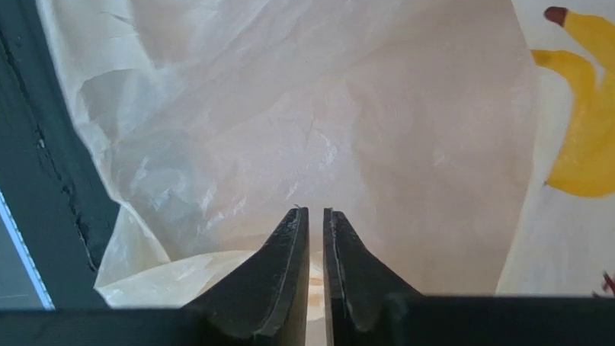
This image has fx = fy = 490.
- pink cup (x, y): pink cup not found
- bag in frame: true
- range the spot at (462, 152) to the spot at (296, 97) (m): 0.094
